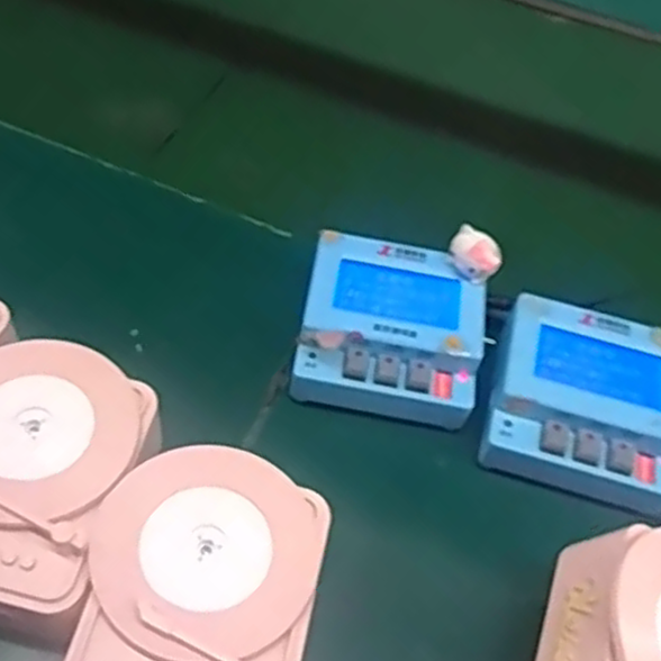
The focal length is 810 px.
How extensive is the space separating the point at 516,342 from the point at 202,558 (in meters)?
0.211

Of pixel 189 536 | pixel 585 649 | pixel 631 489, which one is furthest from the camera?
pixel 631 489

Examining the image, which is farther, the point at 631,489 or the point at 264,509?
the point at 631,489

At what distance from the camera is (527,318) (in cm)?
46.8

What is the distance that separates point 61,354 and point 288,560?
159 mm

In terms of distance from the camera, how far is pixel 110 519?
1.187ft

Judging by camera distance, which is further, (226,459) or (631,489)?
(631,489)

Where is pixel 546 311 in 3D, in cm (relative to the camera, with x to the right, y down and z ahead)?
(12.4, -1.0, 47.4)

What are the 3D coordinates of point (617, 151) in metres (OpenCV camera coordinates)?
(0.231, -0.144, 0.673)

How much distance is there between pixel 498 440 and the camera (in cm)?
43.8

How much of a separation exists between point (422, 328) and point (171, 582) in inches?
7.78

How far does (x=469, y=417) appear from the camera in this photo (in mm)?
463

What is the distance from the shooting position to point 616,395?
1.457 ft

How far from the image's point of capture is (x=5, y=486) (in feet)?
1.184

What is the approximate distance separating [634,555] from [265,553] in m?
0.157

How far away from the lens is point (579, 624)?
1.116 ft

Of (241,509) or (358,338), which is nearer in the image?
(241,509)

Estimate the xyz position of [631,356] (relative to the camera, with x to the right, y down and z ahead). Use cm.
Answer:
(16.8, 1.5, 46.2)

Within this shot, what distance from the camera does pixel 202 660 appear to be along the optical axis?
32.8cm

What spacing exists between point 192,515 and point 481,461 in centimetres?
16.9

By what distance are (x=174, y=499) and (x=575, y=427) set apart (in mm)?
216

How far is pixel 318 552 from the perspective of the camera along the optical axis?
36.5 cm

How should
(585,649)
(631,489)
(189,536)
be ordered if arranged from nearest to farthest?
1. (585,649)
2. (189,536)
3. (631,489)
